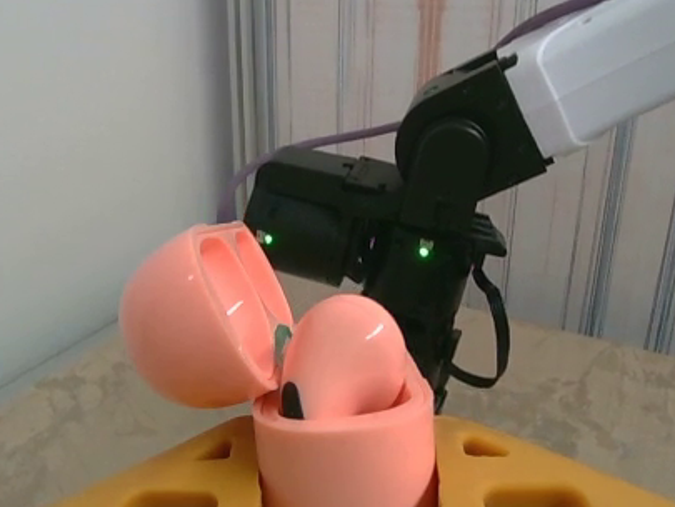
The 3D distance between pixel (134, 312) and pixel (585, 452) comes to 539 millimeters.
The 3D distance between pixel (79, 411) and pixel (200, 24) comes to 526 millimeters.
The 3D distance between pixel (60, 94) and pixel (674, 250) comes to 689 millimeters.
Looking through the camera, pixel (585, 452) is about 545 millimeters away.
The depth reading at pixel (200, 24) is 859 millimeters.
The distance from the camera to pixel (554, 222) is 755 millimeters.
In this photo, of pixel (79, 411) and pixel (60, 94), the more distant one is pixel (60, 94).
